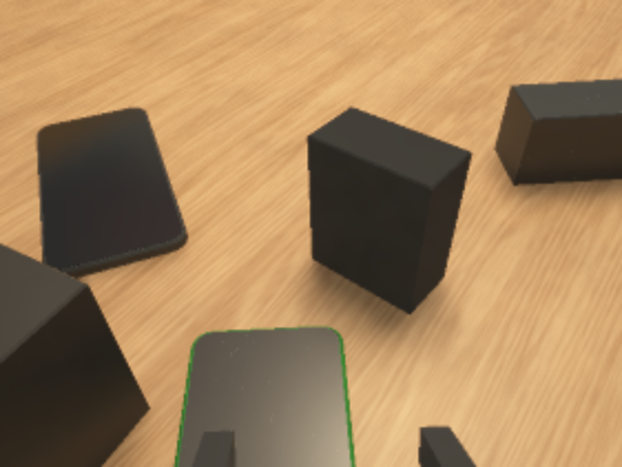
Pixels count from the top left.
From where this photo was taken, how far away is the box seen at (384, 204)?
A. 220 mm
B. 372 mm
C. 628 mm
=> A. 220 mm
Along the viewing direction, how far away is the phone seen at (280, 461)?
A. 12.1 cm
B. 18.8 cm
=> B. 18.8 cm
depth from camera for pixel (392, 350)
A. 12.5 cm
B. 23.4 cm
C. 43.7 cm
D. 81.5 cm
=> B. 23.4 cm
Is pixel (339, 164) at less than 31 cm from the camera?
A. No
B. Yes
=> B. Yes
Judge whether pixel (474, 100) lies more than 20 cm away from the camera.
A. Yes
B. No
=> A. Yes
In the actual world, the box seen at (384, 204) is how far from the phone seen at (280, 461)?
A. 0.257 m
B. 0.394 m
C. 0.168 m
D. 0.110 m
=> D. 0.110 m
